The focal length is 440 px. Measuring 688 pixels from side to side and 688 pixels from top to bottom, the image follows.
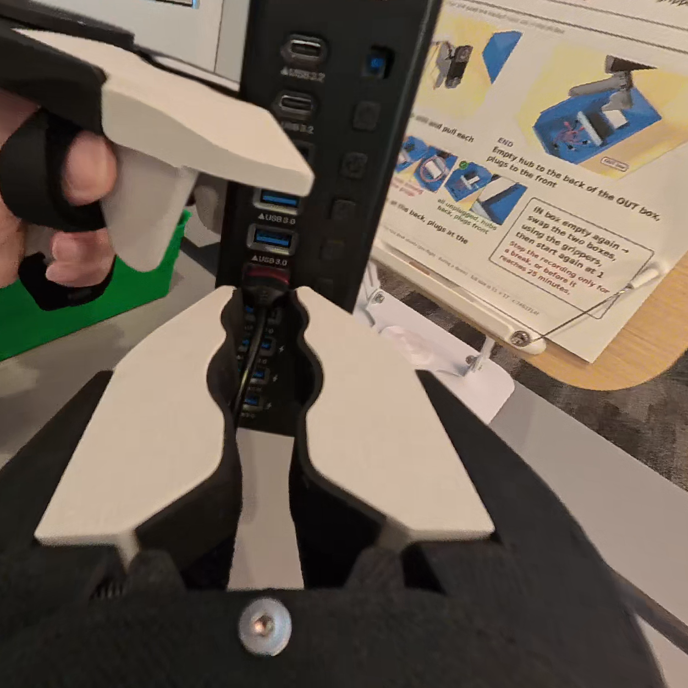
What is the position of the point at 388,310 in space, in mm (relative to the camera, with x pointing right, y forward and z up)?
(49, 566, 45)

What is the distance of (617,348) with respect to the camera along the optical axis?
0.334 m

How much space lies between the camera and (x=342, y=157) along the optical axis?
126mm

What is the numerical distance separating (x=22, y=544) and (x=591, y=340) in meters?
0.350

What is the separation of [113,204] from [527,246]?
0.989 feet

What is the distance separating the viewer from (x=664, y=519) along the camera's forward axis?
18.15 inches

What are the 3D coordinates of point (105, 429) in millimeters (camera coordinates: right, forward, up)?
(-44, 76, -15)

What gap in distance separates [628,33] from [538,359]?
22.1cm

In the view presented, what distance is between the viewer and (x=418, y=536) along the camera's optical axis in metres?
0.068

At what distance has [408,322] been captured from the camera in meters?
0.562

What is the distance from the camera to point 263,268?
14.1 cm

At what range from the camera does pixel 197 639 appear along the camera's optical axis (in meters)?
0.049

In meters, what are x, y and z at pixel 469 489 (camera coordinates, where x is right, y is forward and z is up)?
(0.019, 0.076, -0.022)

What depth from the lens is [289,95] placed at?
117mm

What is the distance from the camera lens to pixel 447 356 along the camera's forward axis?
0.533 m
